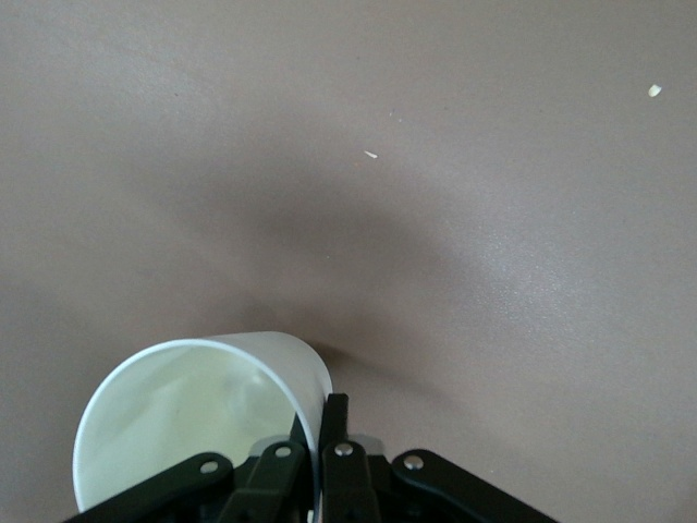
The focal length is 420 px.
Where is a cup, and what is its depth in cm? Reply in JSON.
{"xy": [185, 398], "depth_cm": 17.8}
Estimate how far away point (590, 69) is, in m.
0.18
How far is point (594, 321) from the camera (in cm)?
19.0
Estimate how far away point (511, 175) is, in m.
0.19
